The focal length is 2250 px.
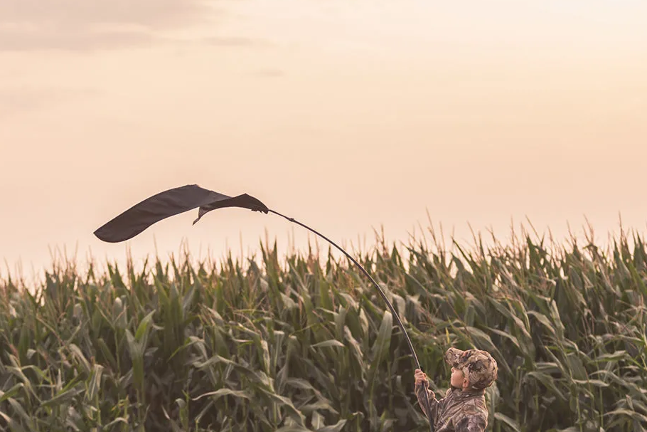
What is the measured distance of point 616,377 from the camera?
833 inches

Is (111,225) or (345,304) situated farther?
(345,304)

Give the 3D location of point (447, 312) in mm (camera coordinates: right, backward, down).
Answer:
(1285, -23330, 994)

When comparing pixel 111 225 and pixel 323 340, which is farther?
pixel 323 340

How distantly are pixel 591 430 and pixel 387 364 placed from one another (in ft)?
7.38

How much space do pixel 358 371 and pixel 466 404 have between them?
6.22 metres

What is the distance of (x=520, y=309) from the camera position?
73.9ft

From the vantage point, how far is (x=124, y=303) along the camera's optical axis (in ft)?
78.9

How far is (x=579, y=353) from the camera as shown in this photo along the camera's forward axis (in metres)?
22.1

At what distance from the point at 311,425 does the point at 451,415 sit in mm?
5643

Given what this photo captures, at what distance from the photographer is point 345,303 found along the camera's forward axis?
22.9 m

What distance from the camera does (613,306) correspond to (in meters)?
23.4

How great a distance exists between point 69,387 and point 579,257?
6.08 meters

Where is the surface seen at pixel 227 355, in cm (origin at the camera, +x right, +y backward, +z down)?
(-95, -2230, 138)

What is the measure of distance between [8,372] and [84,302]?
1.60 m

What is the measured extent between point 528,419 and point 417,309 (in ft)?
5.74

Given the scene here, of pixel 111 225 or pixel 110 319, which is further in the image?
pixel 110 319

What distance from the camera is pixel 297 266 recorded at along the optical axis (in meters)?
24.8

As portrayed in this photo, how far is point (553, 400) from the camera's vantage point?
21580 mm

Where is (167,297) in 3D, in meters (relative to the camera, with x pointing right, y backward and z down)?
(-1.63, -23.55, 0.86)

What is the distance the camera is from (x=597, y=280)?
77.9 feet
